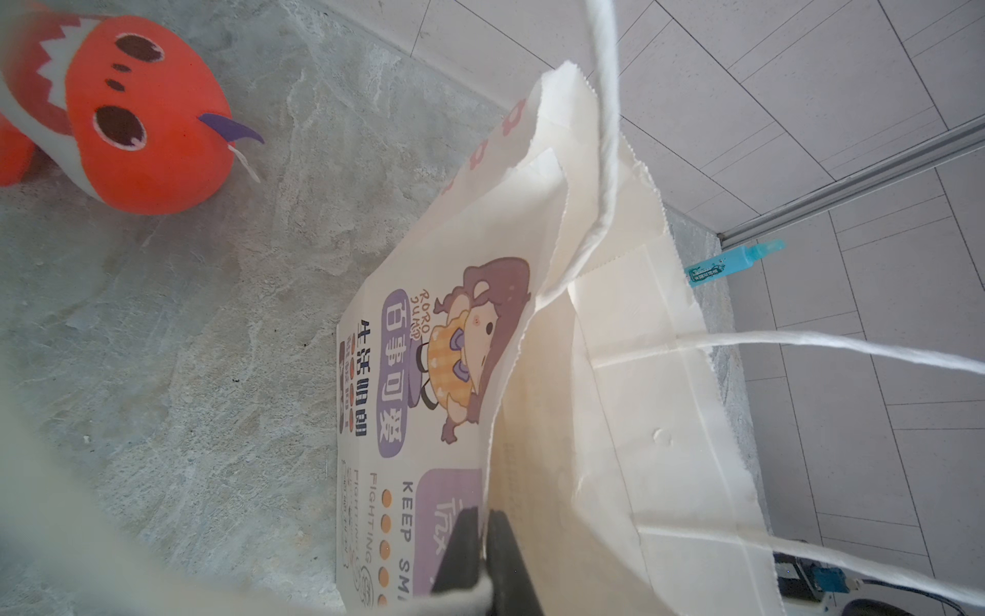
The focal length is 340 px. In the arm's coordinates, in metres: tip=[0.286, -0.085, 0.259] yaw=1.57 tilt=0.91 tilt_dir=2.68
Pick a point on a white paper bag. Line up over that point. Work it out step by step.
White paper bag: pixel (613, 373)
Spot straight below the gripper: (414, 504)
Error right in the picture: about 0.129 m
Error up in the picture: about 0.059 m
Picture right, in the arm's axes = (cos(yaw), sin(yaw)) = (cos(1.57), sin(1.57)) = (0.001, 1.000)
Picture up, in the arm's axes = (-sin(yaw), cos(yaw)) = (-1.000, 0.001)
Move = error right * picture right + error up * picture up = 0.129 * (0.001, 1.000) + 0.059 * (-1.000, 0.001) = (-0.059, 0.129) m
Target = tip + move = (0.286, -0.085) + (-0.059, 0.129) = (0.227, 0.044) m
Length of the move = sqrt((-0.059)^2 + 0.129^2) = 0.142 m
Lined up already (within 0.02 m)? 0.142 >= 0.02, so no
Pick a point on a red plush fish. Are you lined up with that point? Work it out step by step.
Red plush fish: pixel (134, 117)
Spot straight below the gripper: (414, 504)
Error right in the picture: about -0.152 m
Error up in the picture: about 0.206 m
Picture right, in the arm's axes = (cos(yaw), sin(yaw)) = (cos(1.57), sin(1.57)) = (0.001, 1.000)
Picture up, in the arm's axes = (-sin(yaw), cos(yaw)) = (-1.000, 0.001)
Move = error right * picture right + error up * picture up = -0.152 * (0.001, 1.000) + 0.206 * (-1.000, 0.001) = (-0.206, -0.152) m
Target = tip + move = (0.286, -0.085) + (-0.206, -0.152) = (0.080, -0.237) m
Length of the move = sqrt((-0.206)^2 + (-0.152)^2) = 0.256 m
Lined up (within 0.02 m)? 0.256 >= 0.02, so no
